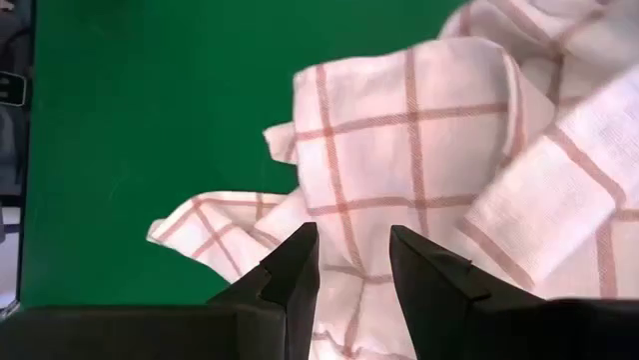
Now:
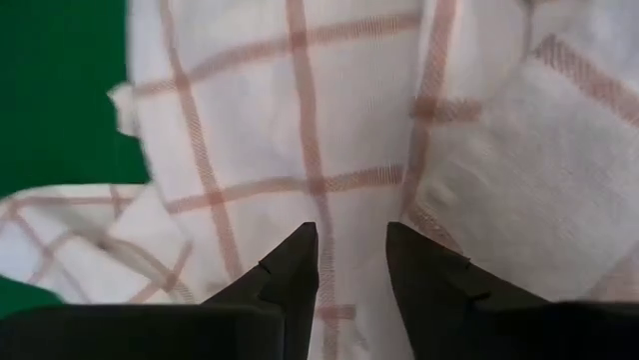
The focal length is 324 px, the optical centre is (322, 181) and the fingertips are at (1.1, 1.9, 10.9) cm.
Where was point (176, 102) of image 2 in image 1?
[323, 145]
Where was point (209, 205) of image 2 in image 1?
[338, 212]
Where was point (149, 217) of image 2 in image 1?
[286, 217]
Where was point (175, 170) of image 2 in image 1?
[317, 188]
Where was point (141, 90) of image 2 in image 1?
[300, 135]
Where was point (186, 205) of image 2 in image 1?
[323, 211]
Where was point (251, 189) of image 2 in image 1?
[369, 203]
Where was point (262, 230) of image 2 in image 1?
[374, 233]
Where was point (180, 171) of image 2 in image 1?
[321, 188]
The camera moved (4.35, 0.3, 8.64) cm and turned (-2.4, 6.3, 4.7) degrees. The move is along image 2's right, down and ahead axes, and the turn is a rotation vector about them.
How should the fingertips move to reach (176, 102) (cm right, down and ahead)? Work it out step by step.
Same point in image 1: (323, 145)
Lens distortion: small
Corrected for the turn = (323, 145) rotated by (2.4, -6.3, -4.7) degrees = (284, 132)
Shift in x = 284 - 176 = 108 px
Pixels from centre = 284 - 322 = -38 px
Depth = (focal length * move right - pixels from centre * move ahead) / shift = (324 * 4.35 - (-38) * 8.64) / 108 = (1409.4 - (-328.32)) / 108 = 1737.72 / 108 = 16.1 cm
Right of the camera = (x - centre x) * depth / focal length = (176 - 322) * 16.1 / 324 = -7.3 cm
Down from the camera = (y - centre y) * depth / focal length = (102 - 181) * 16.1 / 324 = -3.9 cm
Offset = (right, down, depth) - fingertips = (-7.3, -3.9, 16.1) - (1.1, 1.9, 10.9) = (-8.4, -5.8, 5.2) cm
Would the fingertips close on that exact spot? no
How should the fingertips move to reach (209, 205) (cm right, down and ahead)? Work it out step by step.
Same point in image 1: (338, 212)
Lens distortion: small
Corrected for the turn = (338, 212) rotated by (2.4, -6.3, -4.7) degrees = (304, 198)
Shift in x = 304 - 209 = 95 px
Pixels from centre = 304 - 322 = -18 px
Depth = (focal length * move right - pixels from centre * move ahead) / shift = (324 * 4.35 - (-18) * 8.64) / 95 = (1409.4 - (-155.52)) / 95 = 1564.92 / 95 = 16.5 cm
Right of the camera = (x - centre x) * depth / focal length = (209 - 322) * 16.5 / 324 = -5.8 cm
Down from the camera = (y - centre y) * depth / focal length = (205 - 181) * 16.5 / 324 = 1.2 cm
Offset = (right, down, depth) - fingertips = (-5.8, 1.2, 16.5) - (1.1, 1.9, 10.9) = (-6.9, -0.7, 5.6) cm
Would the fingertips close on that exact spot? no
